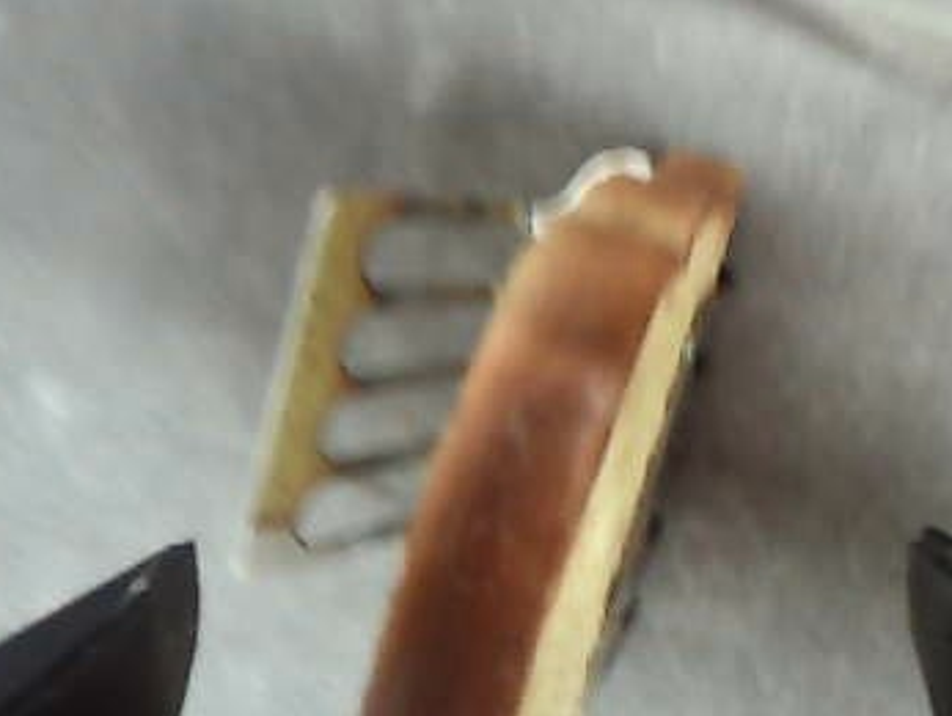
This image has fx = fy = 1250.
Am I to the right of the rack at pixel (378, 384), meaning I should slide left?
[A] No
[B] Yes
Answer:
B
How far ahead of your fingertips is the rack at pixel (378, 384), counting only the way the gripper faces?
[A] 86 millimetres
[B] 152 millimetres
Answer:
B
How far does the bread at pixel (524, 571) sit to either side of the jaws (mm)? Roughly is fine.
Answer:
4 millimetres to the left
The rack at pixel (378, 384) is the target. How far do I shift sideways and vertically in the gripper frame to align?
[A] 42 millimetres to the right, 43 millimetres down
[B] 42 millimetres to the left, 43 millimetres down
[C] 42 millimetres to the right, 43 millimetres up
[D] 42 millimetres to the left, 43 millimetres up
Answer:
B
